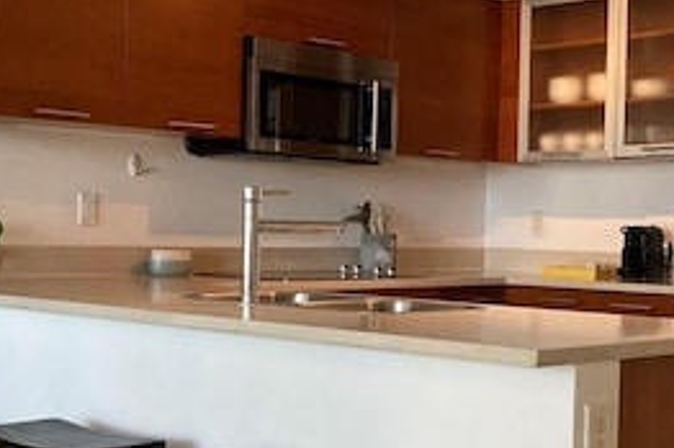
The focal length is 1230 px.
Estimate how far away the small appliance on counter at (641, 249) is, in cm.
524.6
